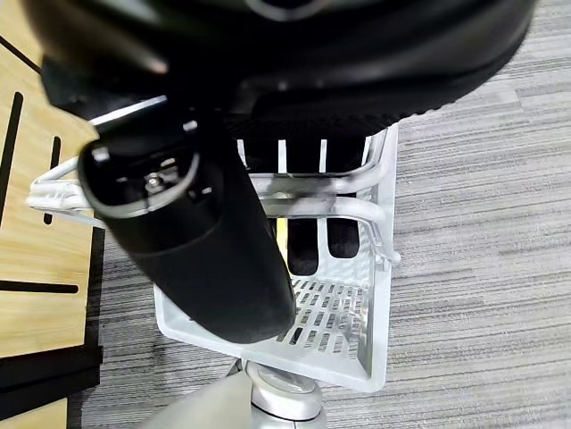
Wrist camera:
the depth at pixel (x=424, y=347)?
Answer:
56.4 centimetres
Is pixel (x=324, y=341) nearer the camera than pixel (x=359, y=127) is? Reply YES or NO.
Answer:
NO
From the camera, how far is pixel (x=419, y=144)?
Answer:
68.7 centimetres
